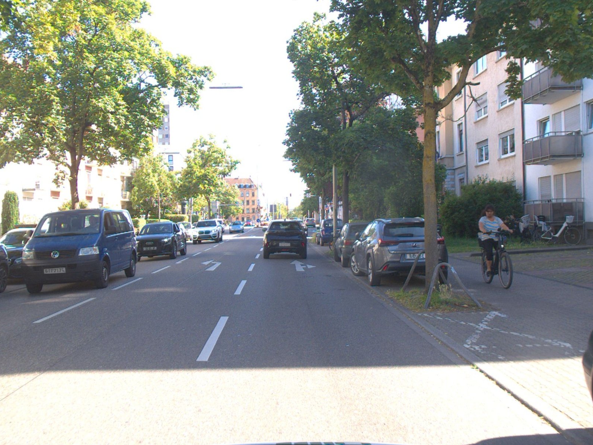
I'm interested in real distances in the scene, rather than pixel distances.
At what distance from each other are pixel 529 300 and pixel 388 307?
2522 mm

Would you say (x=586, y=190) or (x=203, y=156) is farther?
(x=203, y=156)

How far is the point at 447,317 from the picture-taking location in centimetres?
936

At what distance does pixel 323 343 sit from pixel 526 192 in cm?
2715

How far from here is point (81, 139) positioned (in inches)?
883

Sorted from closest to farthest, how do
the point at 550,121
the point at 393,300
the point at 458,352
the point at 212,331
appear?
the point at 458,352 → the point at 212,331 → the point at 393,300 → the point at 550,121

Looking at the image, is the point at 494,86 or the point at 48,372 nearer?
the point at 48,372

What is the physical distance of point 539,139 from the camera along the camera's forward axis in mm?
26879

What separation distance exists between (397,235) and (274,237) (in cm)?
1041

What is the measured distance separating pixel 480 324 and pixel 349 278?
24.1 ft

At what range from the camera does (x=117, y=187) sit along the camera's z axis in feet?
239

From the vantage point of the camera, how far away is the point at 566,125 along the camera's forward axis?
27.5 metres

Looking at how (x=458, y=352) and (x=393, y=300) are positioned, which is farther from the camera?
(x=393, y=300)

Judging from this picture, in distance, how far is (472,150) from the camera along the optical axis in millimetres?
40323

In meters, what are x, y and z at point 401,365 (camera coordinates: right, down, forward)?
(1.15, 1.49, 6.54)

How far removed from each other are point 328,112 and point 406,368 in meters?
20.1

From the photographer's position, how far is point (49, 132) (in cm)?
2009

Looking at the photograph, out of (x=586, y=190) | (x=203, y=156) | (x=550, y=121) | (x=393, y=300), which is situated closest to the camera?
(x=393, y=300)

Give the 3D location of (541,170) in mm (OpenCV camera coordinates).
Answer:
(12243, -2493, 29991)

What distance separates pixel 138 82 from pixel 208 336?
49.2 feet

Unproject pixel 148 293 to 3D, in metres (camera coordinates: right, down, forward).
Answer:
(-3.18, 1.44, 12.81)

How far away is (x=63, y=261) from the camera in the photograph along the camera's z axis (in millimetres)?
13992

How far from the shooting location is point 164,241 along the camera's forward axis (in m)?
25.5
